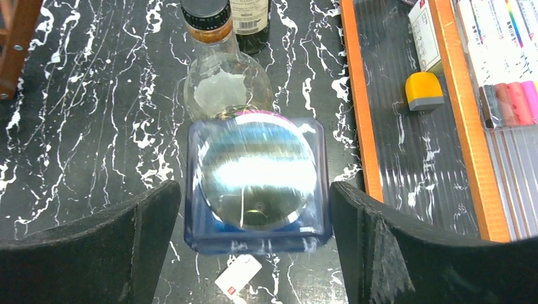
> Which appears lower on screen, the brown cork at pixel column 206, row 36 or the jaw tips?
The jaw tips.
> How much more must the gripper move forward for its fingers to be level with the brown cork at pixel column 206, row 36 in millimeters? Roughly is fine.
Around 81 millimetres.
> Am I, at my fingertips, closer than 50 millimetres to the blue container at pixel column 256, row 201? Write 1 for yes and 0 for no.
1
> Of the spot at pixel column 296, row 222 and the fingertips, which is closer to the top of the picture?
The fingertips.
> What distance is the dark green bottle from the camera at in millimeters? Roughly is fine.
Around 388 millimetres.
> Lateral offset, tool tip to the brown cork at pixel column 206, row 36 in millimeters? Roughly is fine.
Left: 30 millimetres.
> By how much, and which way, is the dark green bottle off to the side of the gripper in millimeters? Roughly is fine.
Left: 12 millimetres.
